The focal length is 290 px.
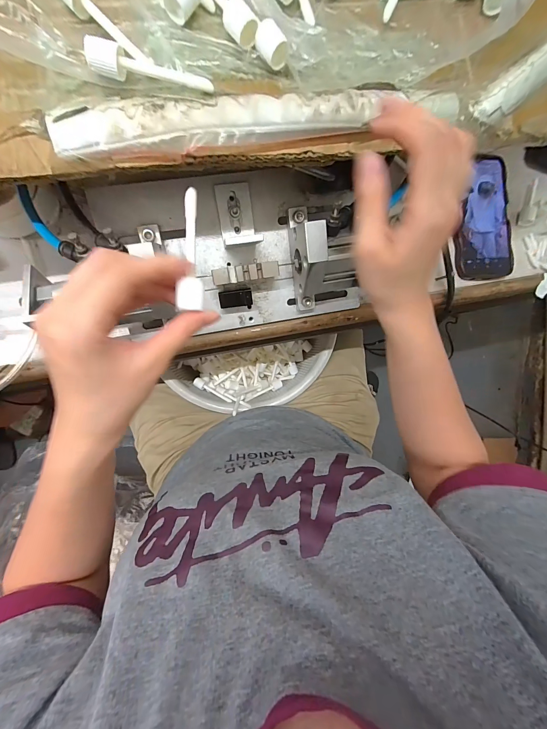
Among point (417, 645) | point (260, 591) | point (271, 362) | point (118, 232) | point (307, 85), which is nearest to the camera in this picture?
point (417, 645)

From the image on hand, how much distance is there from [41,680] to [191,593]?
9.3cm

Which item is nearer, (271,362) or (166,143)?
(166,143)

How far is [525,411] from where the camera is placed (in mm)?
1243

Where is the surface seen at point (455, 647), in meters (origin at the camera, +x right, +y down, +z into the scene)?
(0.092, 0.144, 0.147)

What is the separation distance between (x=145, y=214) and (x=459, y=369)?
146.1 cm

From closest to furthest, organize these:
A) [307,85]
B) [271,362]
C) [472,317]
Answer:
[307,85], [271,362], [472,317]

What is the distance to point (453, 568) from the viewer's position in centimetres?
17.2

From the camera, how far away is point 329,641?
153mm

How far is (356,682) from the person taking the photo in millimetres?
141

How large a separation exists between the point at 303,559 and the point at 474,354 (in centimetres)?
142.3

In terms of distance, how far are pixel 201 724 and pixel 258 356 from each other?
0.485m

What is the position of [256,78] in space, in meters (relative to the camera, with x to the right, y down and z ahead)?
(-0.013, -0.219, 0.222)

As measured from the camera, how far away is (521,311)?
1.325 meters

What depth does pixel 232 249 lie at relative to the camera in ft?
1.062

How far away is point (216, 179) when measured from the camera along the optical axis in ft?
0.959

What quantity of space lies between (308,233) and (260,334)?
140mm

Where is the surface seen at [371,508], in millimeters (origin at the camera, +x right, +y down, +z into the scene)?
(72, 106, 213)

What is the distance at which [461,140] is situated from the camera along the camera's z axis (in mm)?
179

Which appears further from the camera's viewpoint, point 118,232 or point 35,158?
point 118,232

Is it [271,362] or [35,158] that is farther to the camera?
[271,362]

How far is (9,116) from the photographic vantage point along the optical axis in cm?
20.3

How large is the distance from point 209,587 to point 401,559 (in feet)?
0.407
